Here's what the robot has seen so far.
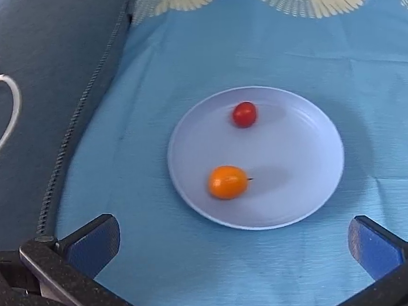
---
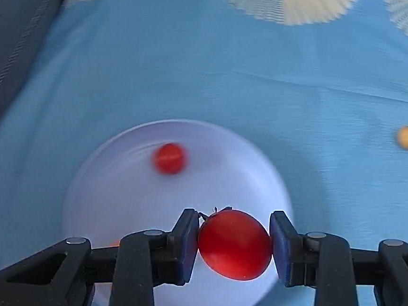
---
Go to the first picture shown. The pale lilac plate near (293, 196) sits 374 millimeters from the camera.
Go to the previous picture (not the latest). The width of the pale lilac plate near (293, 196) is 198 millimeters.
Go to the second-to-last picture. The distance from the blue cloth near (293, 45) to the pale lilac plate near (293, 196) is 268 millimeters.
